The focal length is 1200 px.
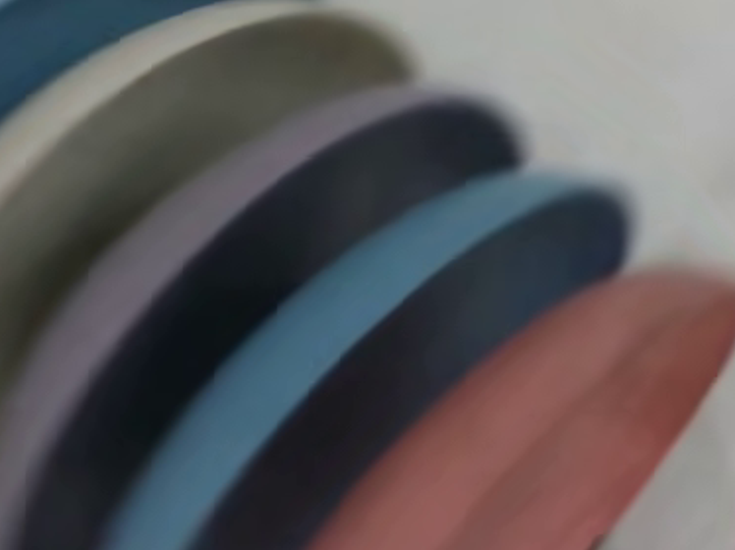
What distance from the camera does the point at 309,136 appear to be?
24.6cm

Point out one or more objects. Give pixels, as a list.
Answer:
- pink plate (504,527)

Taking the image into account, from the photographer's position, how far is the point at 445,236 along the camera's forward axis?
0.758ft

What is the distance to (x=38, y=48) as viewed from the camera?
0.847 feet

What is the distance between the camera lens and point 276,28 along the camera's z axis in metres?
0.272

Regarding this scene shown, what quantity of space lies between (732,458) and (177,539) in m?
0.268

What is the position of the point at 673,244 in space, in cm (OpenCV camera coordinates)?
(11.8, -1.2, 45.9)

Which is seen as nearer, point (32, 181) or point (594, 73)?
point (32, 181)

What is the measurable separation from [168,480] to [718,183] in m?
0.313

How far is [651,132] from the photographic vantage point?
0.479 metres

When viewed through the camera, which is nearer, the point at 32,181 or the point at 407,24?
the point at 32,181

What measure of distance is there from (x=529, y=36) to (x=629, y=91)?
48mm

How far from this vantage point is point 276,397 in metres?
0.215

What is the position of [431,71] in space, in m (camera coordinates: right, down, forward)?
(0.026, -0.083, 0.489)

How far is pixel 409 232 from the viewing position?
0.233 metres

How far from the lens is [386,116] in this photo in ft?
0.836

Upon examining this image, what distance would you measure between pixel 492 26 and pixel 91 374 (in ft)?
1.038
